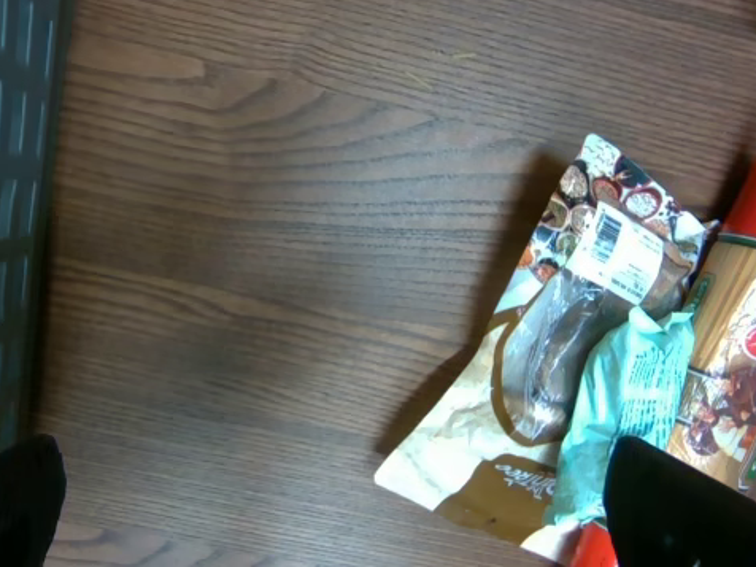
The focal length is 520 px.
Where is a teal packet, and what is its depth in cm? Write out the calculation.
Location: (637, 361)
Edges: (575, 404), (671, 432)
Apparent span = √((671 − 575)² + (432 − 404)²) = 100 px
Actual span ≈ 5.2 cm
Distance from the camera = focal length × actual span ÷ apparent span = 520 × 5.2 ÷ 100 = 27.0 cm
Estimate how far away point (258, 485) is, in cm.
31.8
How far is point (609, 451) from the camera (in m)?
0.262
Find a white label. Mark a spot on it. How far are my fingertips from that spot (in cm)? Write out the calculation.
Where the fingertips would meet: pixel (323, 465), depth ≈ 9.5 cm
White label: pixel (617, 256), depth ≈ 26.8 cm
Ahead = object depth − fingertip depth = 26.8 − 9.5 = 17.3 cm
Right of the fingertips ≈ 15.2 cm
Down from the fingertips ≈ -4.8 cm
Straight-line distance = √(ahead² + right² + down²) = √(17.3² + 15.2² + (-4.8)²) = 23.5 cm
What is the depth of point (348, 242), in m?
0.301
